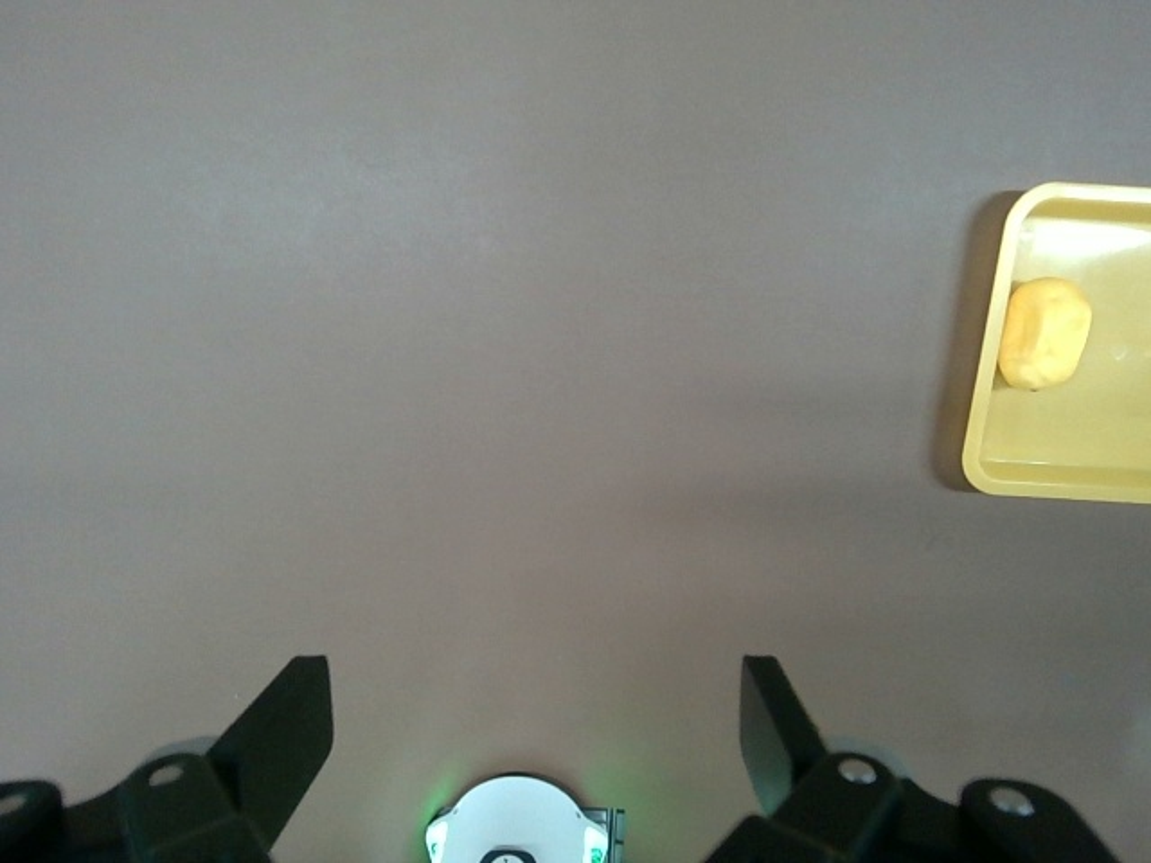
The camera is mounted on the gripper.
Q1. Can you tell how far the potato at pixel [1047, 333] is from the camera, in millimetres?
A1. About 568 mm.

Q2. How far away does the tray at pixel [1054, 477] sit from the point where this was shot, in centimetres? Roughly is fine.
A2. About 62 cm.

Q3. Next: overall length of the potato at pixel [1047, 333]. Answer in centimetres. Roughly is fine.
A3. About 9 cm.

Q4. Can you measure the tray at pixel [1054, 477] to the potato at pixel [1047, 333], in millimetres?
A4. About 140 mm.

